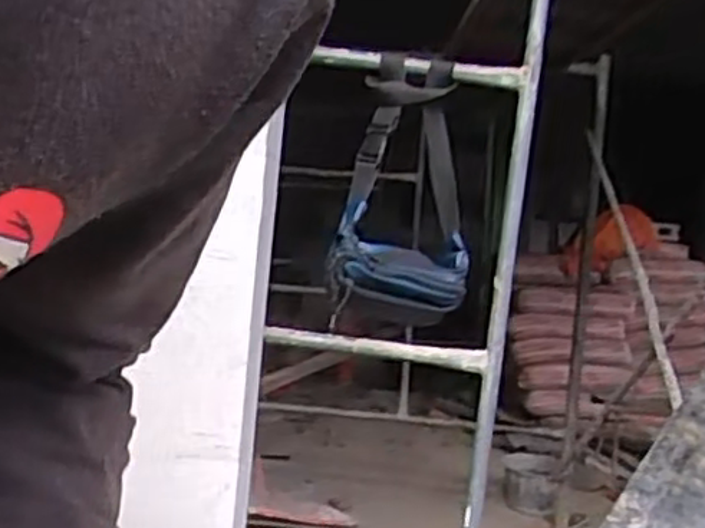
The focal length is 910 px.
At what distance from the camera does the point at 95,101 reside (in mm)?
214

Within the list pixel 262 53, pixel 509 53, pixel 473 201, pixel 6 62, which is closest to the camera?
pixel 6 62

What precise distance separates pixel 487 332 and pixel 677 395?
1.040 meters

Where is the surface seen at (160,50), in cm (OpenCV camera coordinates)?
(-4.7, -5.3, 22.3)

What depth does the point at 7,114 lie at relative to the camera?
19.9 centimetres

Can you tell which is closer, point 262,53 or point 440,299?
point 262,53

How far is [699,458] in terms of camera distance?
1.922 meters

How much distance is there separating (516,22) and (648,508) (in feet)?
3.636

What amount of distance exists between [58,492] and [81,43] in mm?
192

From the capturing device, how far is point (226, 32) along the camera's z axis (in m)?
0.236

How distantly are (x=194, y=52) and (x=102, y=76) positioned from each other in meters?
0.027

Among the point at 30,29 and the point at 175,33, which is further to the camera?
the point at 175,33

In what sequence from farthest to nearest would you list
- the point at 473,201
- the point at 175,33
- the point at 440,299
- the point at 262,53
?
the point at 473,201, the point at 440,299, the point at 262,53, the point at 175,33

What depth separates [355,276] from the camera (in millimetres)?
1301

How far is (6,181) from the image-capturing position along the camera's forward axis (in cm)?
20.5

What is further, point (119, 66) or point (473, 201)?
point (473, 201)

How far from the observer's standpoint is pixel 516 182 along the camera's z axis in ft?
4.536

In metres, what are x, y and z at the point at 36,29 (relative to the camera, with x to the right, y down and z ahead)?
(-0.070, -0.052, 0.200)

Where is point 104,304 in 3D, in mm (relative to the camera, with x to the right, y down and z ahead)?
(-87, 14, 315)

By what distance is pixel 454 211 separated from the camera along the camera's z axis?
1.387 metres

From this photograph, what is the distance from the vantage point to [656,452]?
76.42 inches

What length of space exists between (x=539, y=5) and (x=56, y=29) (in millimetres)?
1304

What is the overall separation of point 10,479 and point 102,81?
0.186 metres
